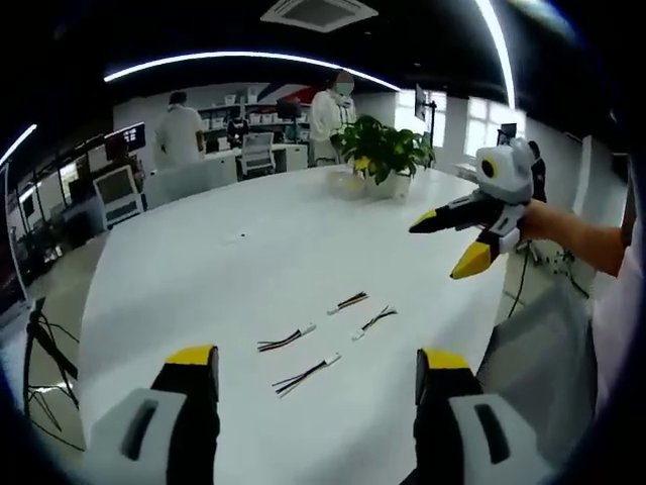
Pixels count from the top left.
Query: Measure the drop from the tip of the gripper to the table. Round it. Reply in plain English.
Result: I'd estimate 0.16 m.
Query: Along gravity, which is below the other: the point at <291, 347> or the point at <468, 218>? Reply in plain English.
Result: It's the point at <291, 347>.
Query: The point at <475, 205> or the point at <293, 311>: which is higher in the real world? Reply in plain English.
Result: It's the point at <475, 205>.
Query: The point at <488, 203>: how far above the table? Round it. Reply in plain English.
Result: It's 0.21 m up.
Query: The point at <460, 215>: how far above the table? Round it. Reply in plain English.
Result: It's 0.18 m up.
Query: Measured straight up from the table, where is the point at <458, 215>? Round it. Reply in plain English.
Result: Its height is 0.18 m.
